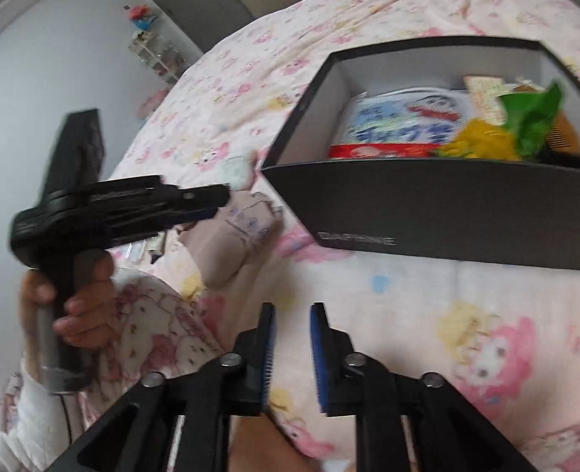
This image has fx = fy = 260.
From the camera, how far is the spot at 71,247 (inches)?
Somewhere near 5.2 in.
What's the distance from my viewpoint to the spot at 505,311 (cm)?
Approximately 13.5 cm.
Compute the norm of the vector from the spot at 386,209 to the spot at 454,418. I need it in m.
About 0.127 m, straight-line.
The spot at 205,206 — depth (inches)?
Somewhere near 7.7 in.
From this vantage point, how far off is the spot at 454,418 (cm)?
I'd estimate 4.7 cm.
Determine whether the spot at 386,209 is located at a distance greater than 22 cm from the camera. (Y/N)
N.
